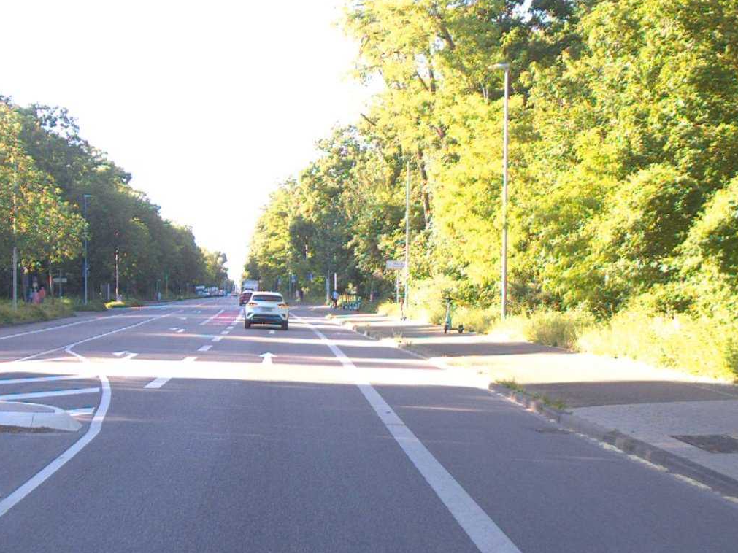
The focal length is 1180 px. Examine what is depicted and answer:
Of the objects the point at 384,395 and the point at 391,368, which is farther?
the point at 391,368

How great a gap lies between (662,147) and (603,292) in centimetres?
383

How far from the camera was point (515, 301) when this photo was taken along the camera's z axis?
4099cm

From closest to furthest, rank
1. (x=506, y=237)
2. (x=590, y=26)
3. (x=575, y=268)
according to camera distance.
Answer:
(x=575, y=268)
(x=590, y=26)
(x=506, y=237)

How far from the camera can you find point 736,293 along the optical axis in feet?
71.8

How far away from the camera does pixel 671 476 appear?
34.1 feet

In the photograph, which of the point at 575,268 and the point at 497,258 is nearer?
the point at 575,268

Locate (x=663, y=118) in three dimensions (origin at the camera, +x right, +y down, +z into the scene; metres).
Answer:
(7.46, -3.82, 30.49)

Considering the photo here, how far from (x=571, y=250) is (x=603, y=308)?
165cm

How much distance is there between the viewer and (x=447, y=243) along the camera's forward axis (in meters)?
52.3

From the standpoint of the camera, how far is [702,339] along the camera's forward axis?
1997 centimetres

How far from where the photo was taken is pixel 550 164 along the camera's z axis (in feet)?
119

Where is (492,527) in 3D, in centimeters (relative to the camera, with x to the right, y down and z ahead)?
(82, 159, 789)

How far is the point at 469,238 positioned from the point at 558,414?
103 ft

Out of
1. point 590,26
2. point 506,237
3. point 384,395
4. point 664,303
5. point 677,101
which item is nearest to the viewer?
point 384,395

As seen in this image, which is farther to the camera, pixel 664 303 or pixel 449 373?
pixel 664 303

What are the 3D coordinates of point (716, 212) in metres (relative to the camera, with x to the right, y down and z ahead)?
(6.52, -1.14, 22.62)

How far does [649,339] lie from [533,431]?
909cm

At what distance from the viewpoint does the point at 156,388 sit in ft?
59.2

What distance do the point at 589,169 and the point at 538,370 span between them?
979 cm

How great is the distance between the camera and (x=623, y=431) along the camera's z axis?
1294 centimetres

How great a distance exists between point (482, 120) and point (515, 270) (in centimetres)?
567

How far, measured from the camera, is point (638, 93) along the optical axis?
33.4 m
